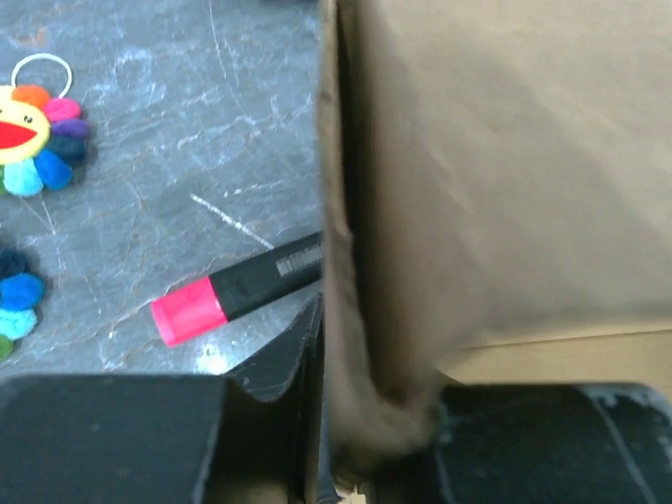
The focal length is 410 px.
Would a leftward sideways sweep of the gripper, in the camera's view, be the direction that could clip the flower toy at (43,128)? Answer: Yes
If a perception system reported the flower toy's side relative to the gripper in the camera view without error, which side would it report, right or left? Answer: Left
